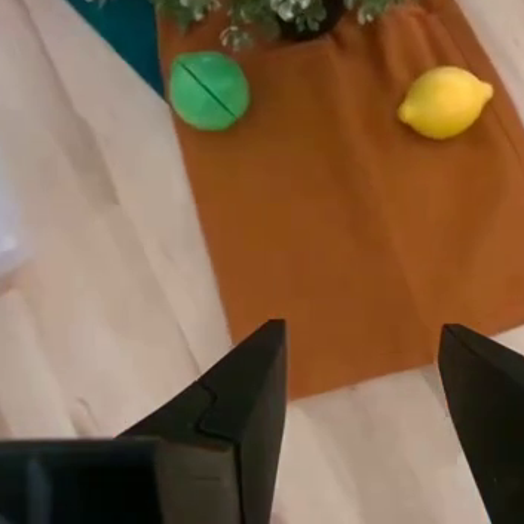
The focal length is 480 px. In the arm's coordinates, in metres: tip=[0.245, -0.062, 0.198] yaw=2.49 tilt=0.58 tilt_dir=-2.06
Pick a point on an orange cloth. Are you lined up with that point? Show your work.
Orange cloth: pixel (359, 213)
Going straight down, the gripper lands at: (360, 357)
Error right in the image: about 0.002 m
Error up in the image: about 0.093 m
Image right, in the arm's axes = (cos(yaw), sin(yaw)) = (cos(2.49), sin(2.49)) = (-0.795, 0.606)
Image up, in the arm's axes = (-sin(yaw), cos(yaw)) = (-0.606, -0.795)
Move = error right * image right + error up * image up = 0.002 * (-0.795, 0.606) + 0.093 * (-0.606, -0.795) = (-0.058, -0.073) m
Target = tip + move = (0.245, -0.062) + (-0.058, -0.073) = (0.187, -0.135) m
Distance to move = sqrt((-0.058)^2 + (-0.073)^2) = 0.093 m
Lined up (within 0.02 m)? 0.093 >= 0.02, so no
